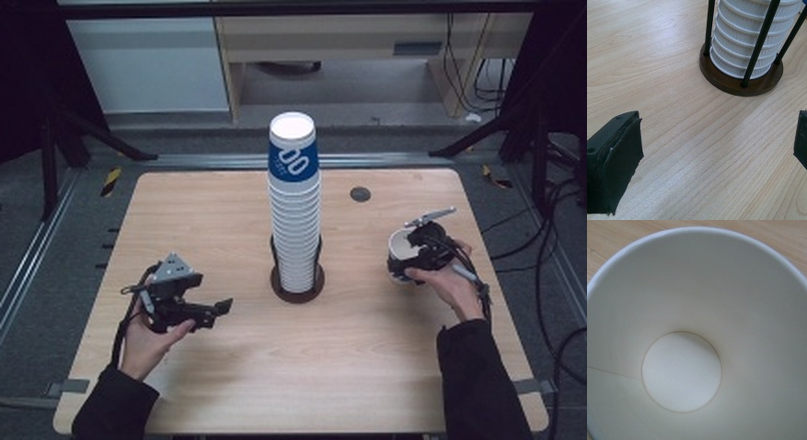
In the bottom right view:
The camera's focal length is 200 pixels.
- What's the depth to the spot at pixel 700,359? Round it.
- The camera is 0.15 m from the spot at pixel 700,359.
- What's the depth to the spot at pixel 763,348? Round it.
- The camera is 0.09 m from the spot at pixel 763,348.
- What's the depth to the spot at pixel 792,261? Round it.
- The camera is 0.20 m from the spot at pixel 792,261.
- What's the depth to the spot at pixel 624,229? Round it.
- The camera is 0.18 m from the spot at pixel 624,229.
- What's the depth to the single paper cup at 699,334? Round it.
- The camera is 0.15 m from the single paper cup at 699,334.
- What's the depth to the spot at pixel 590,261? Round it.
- The camera is 0.17 m from the spot at pixel 590,261.
